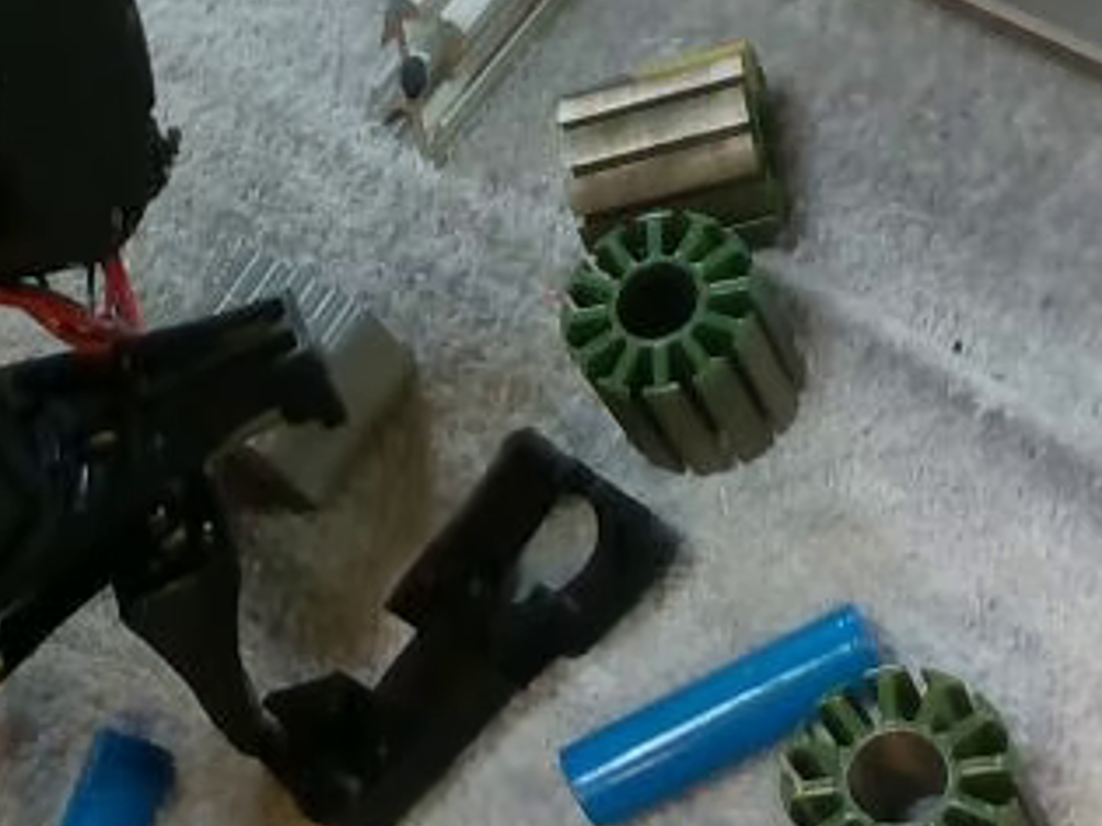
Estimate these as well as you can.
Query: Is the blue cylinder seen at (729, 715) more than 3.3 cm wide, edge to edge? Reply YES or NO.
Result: NO
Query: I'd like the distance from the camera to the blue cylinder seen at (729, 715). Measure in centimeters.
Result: 39.5 cm
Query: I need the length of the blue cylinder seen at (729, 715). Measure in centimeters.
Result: 6.2 cm
